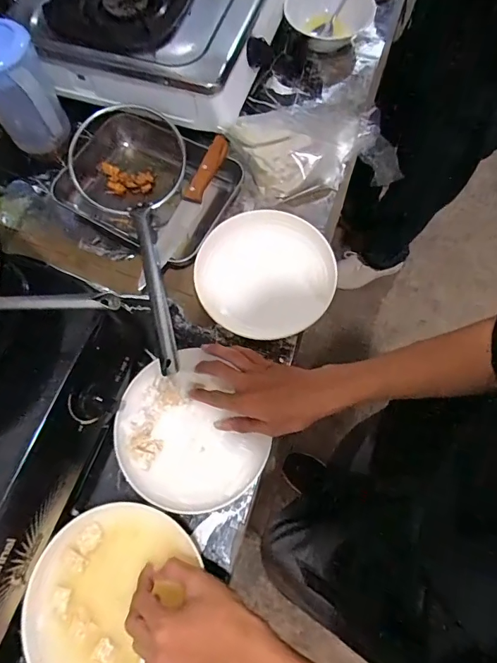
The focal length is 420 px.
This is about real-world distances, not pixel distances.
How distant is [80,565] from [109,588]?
42mm

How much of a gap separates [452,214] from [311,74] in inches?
35.36

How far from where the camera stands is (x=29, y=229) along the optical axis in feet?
2.035

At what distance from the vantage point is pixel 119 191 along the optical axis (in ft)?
2.067

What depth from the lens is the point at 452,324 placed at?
1.375 metres

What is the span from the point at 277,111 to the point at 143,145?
0.223 m

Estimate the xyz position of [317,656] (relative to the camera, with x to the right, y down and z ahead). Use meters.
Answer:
(0.169, 0.796, 1.099)

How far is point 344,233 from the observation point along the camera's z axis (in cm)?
134.4

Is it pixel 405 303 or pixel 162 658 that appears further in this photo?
pixel 405 303

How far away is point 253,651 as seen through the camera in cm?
39.6

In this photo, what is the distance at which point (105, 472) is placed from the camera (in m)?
0.518

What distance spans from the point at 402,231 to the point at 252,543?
1.002 metres

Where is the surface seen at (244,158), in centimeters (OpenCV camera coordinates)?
(-0.6, -26.4, 62.7)

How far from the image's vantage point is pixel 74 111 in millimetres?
700

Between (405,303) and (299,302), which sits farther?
(405,303)

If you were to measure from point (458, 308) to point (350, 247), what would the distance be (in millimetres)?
408

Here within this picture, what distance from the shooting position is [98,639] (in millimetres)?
461

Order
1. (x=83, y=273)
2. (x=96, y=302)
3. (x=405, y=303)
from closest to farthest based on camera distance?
(x=96, y=302), (x=83, y=273), (x=405, y=303)

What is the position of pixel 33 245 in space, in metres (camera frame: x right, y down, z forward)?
(-0.317, -0.128, 0.607)

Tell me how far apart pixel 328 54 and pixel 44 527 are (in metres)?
0.815

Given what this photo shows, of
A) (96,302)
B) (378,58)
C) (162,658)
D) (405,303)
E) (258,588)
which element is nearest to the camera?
(96,302)

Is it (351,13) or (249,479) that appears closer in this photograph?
(249,479)

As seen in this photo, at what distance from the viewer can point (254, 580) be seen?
118.6 cm
